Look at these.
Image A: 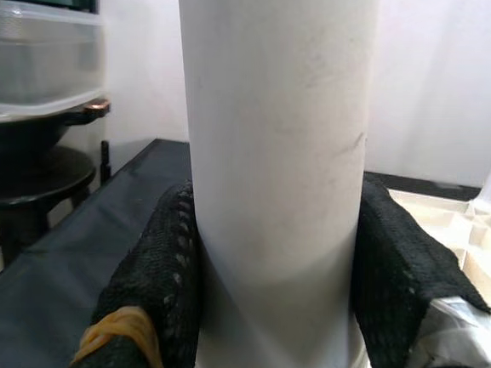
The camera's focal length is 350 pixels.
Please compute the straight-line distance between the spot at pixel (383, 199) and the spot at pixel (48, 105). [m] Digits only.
0.582
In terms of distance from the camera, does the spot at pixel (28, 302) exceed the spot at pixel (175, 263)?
Yes
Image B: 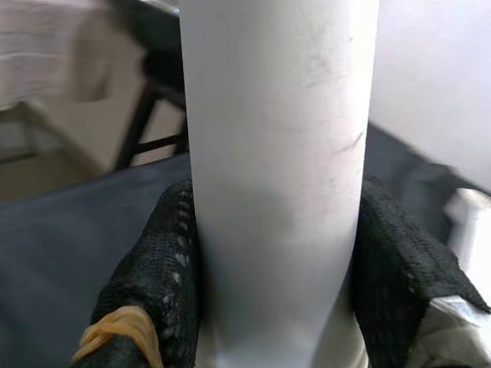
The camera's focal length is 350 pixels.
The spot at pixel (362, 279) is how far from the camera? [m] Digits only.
0.070
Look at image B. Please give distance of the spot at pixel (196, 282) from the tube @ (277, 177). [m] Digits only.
0.028
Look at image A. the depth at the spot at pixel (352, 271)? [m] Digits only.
0.075
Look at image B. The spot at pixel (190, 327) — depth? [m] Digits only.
0.064
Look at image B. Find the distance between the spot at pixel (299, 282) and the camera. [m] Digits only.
0.066
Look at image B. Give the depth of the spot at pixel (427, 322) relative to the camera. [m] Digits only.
0.055
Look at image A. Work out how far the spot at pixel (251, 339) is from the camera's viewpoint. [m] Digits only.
0.072
